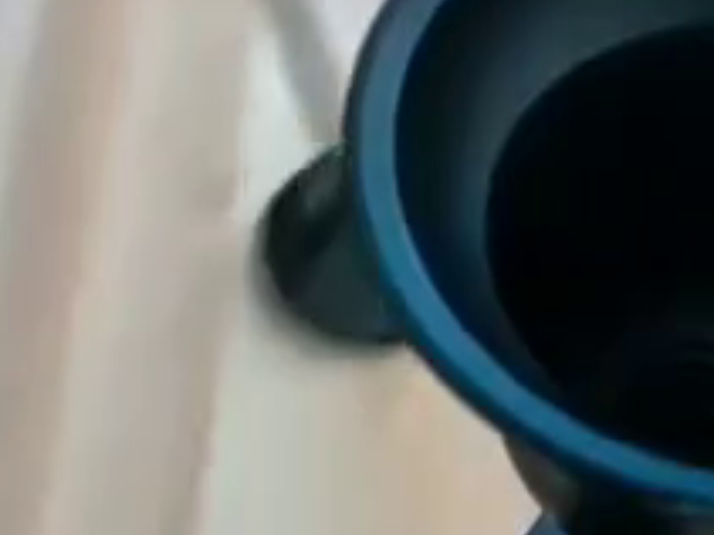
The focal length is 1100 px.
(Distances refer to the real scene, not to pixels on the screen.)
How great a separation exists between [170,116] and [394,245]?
0.324 m

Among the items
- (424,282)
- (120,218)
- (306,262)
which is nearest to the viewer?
(424,282)

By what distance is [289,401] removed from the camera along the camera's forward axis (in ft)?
1.012

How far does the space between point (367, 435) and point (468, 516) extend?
0.037 m

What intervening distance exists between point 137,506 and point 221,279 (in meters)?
0.071

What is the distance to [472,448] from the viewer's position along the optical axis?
288 mm

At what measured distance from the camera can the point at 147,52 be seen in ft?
1.291

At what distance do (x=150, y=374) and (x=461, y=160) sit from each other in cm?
25.7

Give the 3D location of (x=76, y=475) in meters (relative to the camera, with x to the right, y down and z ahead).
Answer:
(-0.073, 0.056, 0.310)

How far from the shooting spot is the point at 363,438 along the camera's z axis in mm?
298

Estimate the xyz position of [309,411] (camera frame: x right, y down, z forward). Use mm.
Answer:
(-12, 39, 306)

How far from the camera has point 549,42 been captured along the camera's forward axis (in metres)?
0.078

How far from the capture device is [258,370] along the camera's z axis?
1.036ft

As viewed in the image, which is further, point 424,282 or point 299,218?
point 299,218

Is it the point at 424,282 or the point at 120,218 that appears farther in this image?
the point at 120,218

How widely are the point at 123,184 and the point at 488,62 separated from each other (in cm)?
29.9

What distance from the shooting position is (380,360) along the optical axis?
309mm

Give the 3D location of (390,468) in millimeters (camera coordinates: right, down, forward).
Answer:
(10, 53, 291)

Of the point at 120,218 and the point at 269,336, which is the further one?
the point at 120,218

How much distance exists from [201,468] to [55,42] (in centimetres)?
17.5

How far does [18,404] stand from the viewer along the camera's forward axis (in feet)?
1.071

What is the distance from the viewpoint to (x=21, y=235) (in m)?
0.361

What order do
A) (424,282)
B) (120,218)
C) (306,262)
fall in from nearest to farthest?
1. (424,282)
2. (306,262)
3. (120,218)
